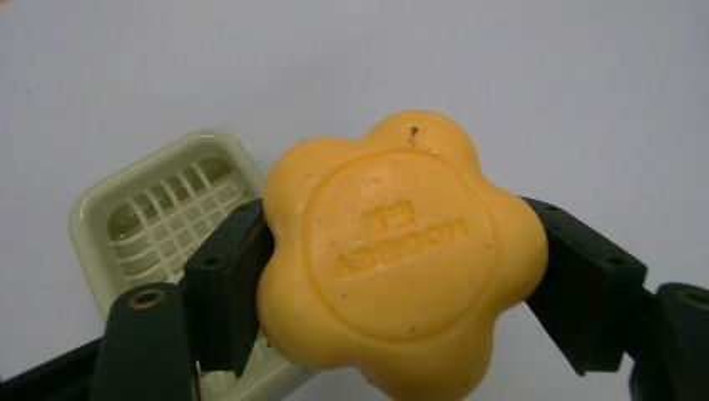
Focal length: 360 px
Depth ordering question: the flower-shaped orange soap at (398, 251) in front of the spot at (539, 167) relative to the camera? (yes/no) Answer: yes
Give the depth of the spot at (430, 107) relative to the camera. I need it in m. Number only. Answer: 0.226
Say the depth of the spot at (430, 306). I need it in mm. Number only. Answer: 65
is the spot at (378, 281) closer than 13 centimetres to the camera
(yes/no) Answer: yes
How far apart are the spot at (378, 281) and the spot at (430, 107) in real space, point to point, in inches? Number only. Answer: 7.1
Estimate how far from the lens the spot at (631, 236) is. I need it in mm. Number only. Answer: 194
